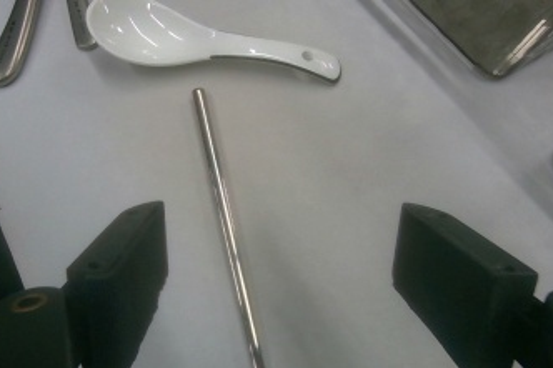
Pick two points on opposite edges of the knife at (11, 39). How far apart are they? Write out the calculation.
Physical span ≈ 1.6 cm
Edges: (1, 35), (26, 47)
Span in the image = √((26 − 1)² + (47 − 35)²) = 28 px
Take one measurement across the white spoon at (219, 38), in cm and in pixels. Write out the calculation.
Physical span ≈ 11.0 cm
Edges: (89, 28), (300, 45)
Span in the image = √((300 − 89)² + (45 − 28)²) = 212 px
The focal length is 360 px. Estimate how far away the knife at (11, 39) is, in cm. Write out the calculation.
Depth = focal length × physical span / span in the image = 360 × 1.6 / 28 = 20.6 cm
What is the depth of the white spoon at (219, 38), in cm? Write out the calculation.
Depth = focal length × physical span / span in the image = 360 × 11.0 / 212 = 18.7 cm
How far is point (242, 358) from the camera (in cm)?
15.0
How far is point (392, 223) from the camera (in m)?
0.168
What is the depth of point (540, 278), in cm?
15.9
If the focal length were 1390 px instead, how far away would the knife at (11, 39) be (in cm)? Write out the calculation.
Depth = focal length × physical span / span in the image = 1390 × 1.6 / 28 = 79.4 cm
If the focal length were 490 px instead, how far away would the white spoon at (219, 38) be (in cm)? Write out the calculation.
Depth = focal length × physical span / span in the image = 490 × 11.0 / 212 = 25.4 cm
